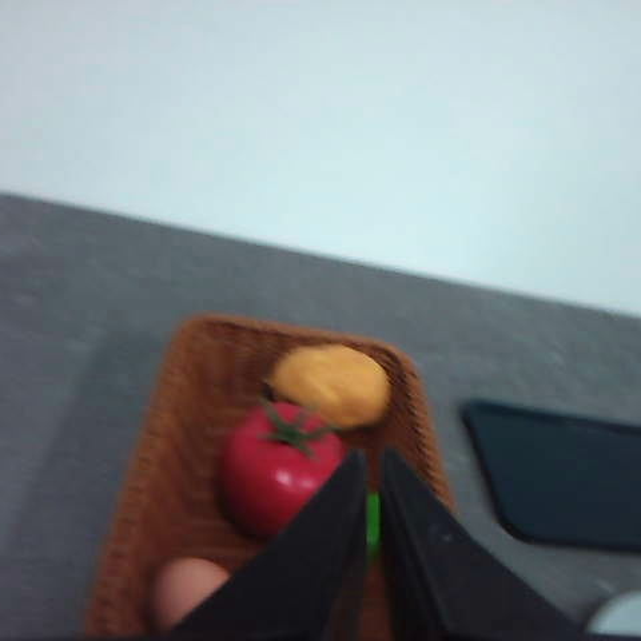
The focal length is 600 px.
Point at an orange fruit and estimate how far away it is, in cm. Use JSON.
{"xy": [330, 382], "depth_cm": 45.6}
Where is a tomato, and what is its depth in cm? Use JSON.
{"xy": [277, 465], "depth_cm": 36.1}
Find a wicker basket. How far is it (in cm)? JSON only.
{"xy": [183, 442], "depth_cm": 41.0}
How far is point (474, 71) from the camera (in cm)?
70.0
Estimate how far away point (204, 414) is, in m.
0.466
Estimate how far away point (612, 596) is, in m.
0.446
